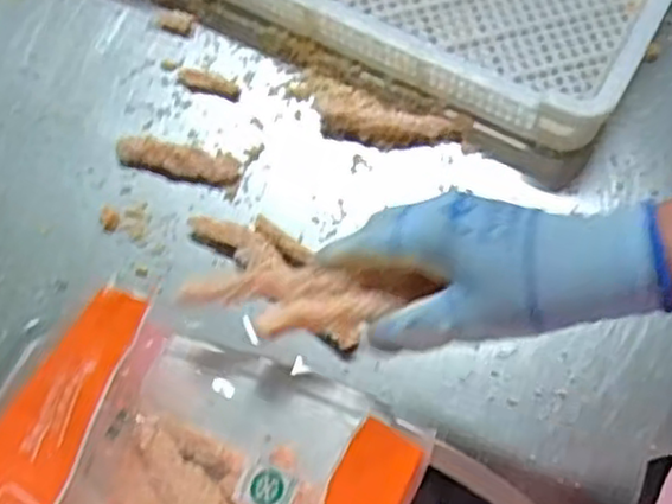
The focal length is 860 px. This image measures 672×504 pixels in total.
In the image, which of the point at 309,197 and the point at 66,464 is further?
the point at 309,197

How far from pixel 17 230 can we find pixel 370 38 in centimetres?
30.8

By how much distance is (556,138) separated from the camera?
0.650 meters

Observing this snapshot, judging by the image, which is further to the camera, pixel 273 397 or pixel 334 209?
pixel 334 209

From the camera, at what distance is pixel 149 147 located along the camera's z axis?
2.154ft

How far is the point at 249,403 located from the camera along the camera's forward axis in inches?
18.59

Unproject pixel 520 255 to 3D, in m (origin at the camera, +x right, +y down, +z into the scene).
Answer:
(0.087, 0.002, 0.402)

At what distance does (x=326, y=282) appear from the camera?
1.513ft

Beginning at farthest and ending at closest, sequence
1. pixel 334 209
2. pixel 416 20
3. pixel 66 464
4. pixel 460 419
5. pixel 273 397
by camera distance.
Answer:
pixel 416 20
pixel 334 209
pixel 460 419
pixel 273 397
pixel 66 464

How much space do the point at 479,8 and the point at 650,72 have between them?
14.7cm

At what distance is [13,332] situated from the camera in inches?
24.38

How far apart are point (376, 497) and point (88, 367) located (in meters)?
0.155

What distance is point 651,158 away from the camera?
66.3cm

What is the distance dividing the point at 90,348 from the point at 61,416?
3.6 centimetres

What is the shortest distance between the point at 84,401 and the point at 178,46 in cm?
37.7

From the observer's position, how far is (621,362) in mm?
593

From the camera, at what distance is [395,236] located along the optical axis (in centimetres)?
43.2

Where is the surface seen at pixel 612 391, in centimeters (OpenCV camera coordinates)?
(19.1, 9.7, 58.8)

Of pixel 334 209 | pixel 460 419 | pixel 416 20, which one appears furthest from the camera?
pixel 416 20

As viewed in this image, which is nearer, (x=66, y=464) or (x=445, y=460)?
(x=66, y=464)

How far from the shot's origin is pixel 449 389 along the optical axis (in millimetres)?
581

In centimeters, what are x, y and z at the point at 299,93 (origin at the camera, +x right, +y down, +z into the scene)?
(-2.9, -12.7, 68.8)

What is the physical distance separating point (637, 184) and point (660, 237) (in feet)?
0.894
